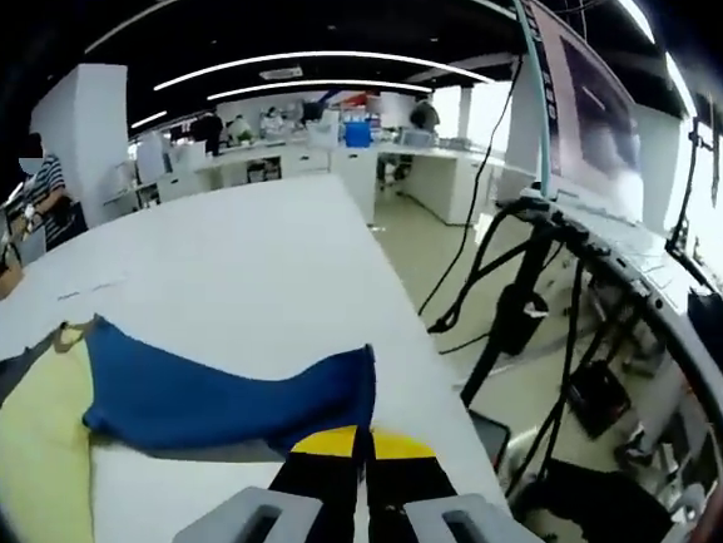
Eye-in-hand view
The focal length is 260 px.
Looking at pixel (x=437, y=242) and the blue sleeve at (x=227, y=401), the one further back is pixel (x=437, y=242).
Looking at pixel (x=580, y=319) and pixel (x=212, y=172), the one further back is pixel (x=212, y=172).
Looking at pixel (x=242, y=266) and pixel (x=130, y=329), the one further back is pixel (x=242, y=266).
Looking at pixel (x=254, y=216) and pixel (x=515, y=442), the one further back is pixel (x=515, y=442).
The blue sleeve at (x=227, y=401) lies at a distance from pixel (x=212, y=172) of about two hundred seventy-six centimetres.
